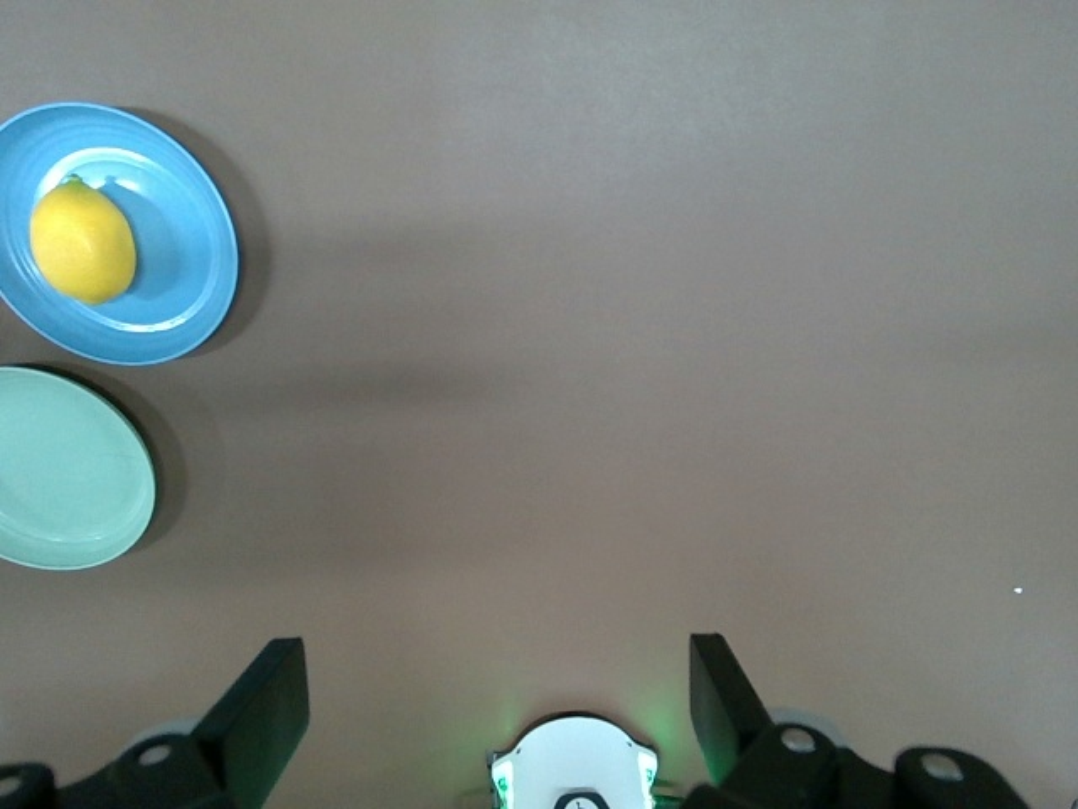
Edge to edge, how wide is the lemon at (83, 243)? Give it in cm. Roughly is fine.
~7 cm
